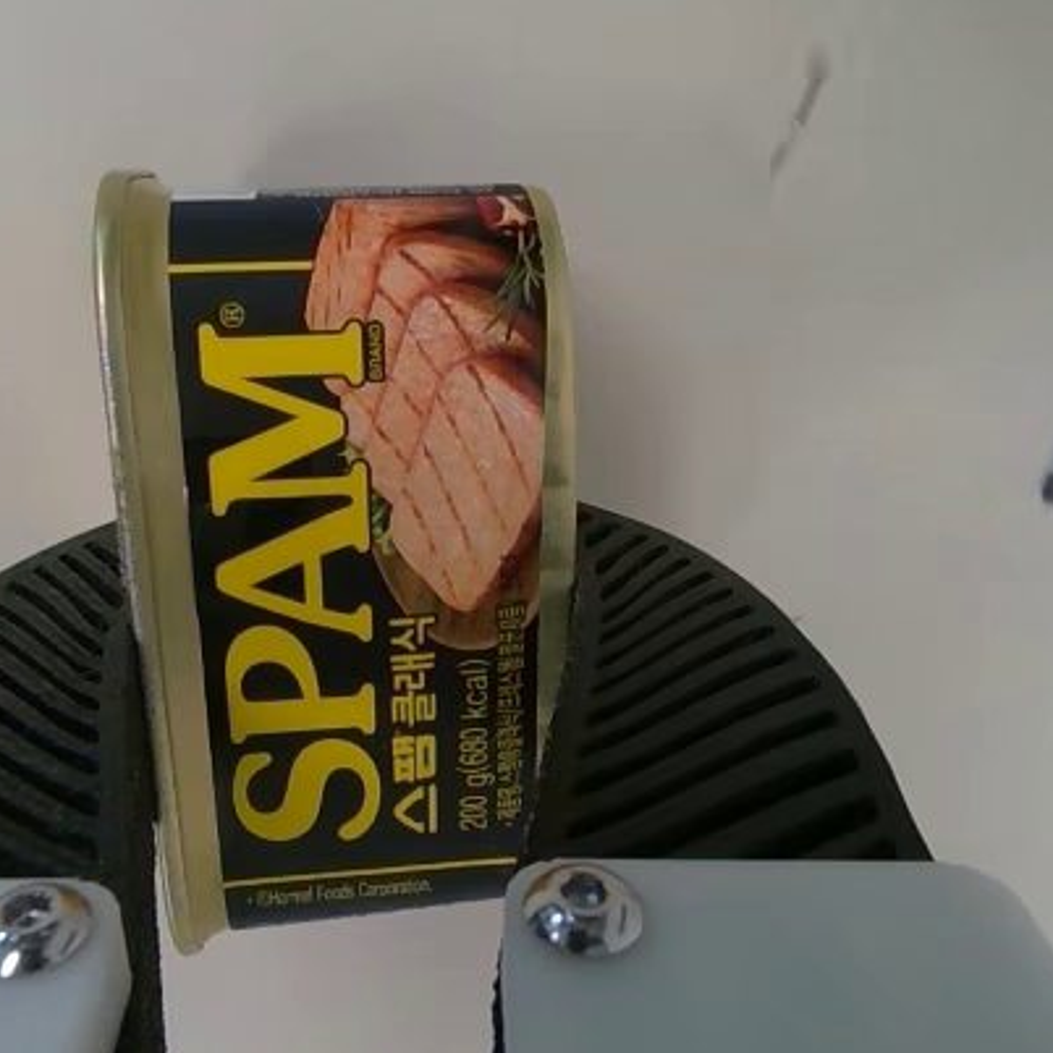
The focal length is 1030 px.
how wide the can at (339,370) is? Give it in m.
0.045 m
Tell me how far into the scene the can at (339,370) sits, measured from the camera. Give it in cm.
9.9 cm
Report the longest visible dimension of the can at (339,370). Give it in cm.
7.6 cm
